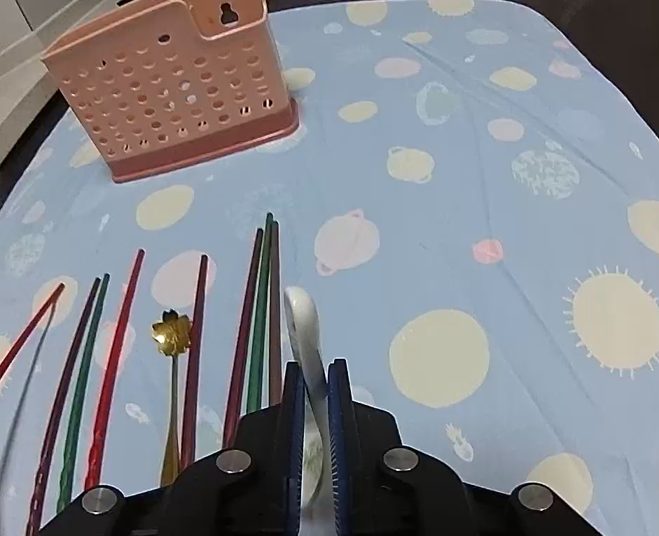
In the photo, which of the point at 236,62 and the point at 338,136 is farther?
the point at 338,136

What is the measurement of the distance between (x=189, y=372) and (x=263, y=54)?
23.6 cm

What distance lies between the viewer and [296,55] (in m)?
0.457

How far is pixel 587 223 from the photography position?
24.3cm

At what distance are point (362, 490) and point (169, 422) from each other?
18.2 centimetres

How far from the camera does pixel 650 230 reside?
0.756 ft

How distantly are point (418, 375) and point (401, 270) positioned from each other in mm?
66

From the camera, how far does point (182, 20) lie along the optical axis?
10.31 inches

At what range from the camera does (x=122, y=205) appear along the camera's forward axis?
0.347 metres

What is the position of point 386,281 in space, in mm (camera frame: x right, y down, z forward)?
(33, 8, 248)

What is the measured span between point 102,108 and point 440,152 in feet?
0.902

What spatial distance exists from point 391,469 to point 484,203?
23.1cm

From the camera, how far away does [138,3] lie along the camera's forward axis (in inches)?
11.49

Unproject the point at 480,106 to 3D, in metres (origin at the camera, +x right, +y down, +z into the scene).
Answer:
(0.128, -0.136, 0.334)

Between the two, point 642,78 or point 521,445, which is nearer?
point 521,445

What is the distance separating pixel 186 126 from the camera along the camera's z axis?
0.336 m

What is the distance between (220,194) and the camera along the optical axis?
323 mm

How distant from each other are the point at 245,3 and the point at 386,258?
242mm

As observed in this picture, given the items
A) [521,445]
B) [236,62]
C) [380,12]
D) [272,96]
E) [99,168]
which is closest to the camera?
[521,445]

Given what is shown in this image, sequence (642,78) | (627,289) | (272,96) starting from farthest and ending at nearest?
1. (642,78)
2. (272,96)
3. (627,289)

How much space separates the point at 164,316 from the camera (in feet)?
0.823

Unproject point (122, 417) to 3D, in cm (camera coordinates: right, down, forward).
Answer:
(-12.1, 8.8, 22.4)

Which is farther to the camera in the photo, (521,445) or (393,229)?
(393,229)
